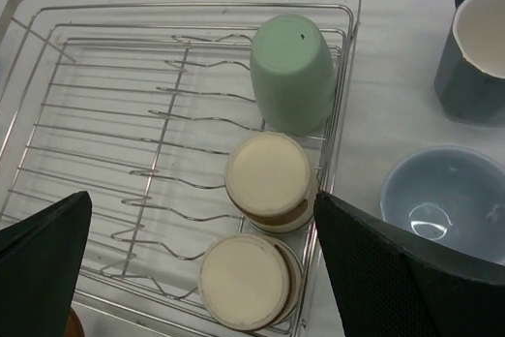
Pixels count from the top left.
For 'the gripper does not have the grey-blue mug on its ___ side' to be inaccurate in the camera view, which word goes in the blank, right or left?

Right.

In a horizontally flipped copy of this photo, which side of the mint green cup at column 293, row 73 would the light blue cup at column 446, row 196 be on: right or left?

Left.

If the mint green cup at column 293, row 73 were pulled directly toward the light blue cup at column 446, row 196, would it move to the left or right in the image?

Right.

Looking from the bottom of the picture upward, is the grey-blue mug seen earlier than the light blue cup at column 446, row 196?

No.

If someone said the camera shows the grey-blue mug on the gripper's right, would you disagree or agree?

Agree.

